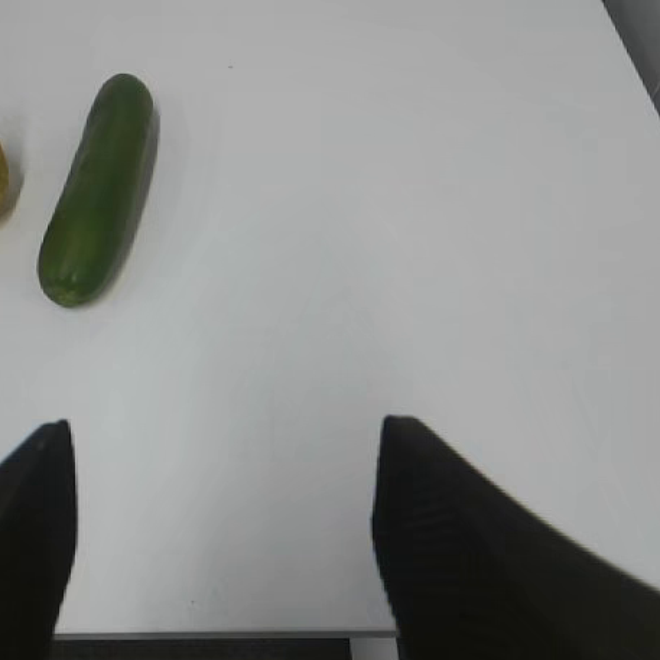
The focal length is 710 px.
* **the cucumber at (96,189) lateral offset relative to the gripper:** 6.8 centimetres to the left
* **TCP advance needed to reach the cucumber at (96,189):** 30.1 centimetres
